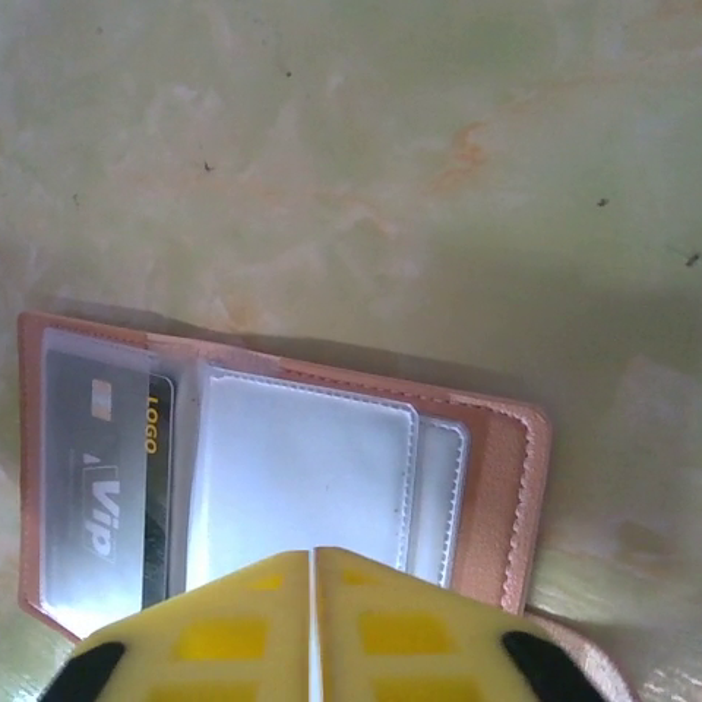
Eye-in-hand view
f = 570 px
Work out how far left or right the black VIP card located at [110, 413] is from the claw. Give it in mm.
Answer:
Approximately 55 mm left.
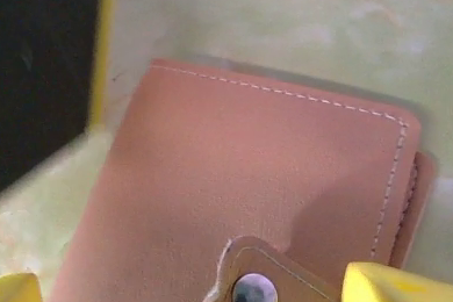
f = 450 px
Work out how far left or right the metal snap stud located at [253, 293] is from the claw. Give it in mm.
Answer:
Approximately 14 mm right.
